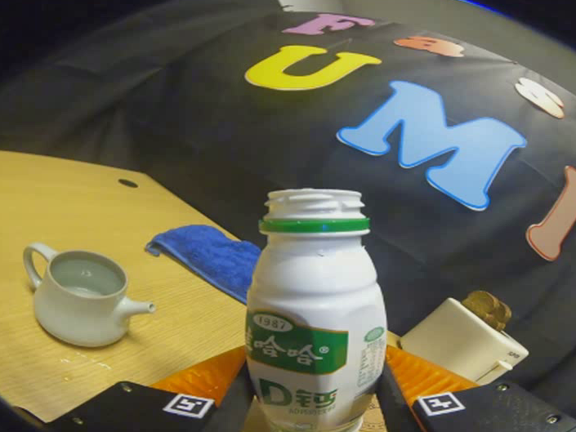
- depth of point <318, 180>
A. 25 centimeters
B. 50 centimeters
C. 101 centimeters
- B.
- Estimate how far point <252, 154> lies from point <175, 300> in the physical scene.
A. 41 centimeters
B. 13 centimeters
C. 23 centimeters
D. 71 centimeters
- A.
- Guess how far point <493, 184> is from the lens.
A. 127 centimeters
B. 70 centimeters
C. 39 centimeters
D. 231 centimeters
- C.
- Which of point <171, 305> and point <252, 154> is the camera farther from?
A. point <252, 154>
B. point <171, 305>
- A.
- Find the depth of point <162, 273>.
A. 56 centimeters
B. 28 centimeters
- B.
